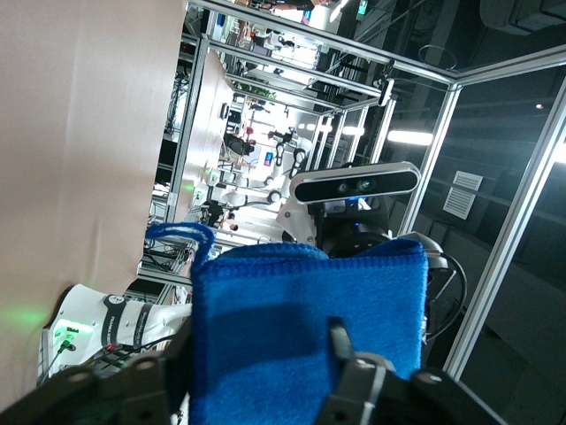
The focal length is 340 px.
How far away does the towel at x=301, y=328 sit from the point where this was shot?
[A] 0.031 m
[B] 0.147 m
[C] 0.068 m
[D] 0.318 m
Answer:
[B] 0.147 m
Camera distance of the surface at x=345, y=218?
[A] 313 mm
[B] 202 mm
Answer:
[A] 313 mm
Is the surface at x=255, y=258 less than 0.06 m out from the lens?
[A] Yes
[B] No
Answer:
[B] No
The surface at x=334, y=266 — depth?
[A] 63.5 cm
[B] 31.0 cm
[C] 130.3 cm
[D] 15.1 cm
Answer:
[D] 15.1 cm
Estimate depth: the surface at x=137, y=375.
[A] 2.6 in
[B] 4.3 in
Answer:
[B] 4.3 in
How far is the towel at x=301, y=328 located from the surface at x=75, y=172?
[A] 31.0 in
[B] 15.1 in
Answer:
[A] 31.0 in
